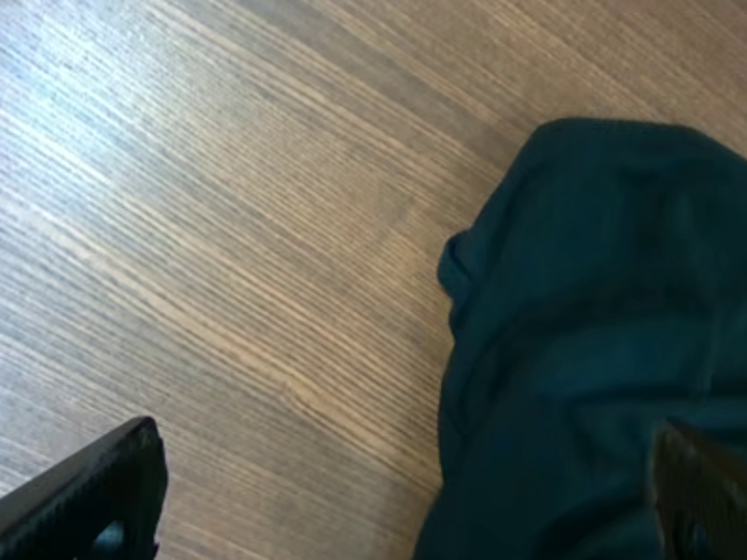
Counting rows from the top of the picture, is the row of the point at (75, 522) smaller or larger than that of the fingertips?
larger
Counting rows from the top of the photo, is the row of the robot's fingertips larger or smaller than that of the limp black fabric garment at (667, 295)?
larger
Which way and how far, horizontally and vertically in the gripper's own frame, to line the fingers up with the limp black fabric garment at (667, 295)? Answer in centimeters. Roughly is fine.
right 12, down 8
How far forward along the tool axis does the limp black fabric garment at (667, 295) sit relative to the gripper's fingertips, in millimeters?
171
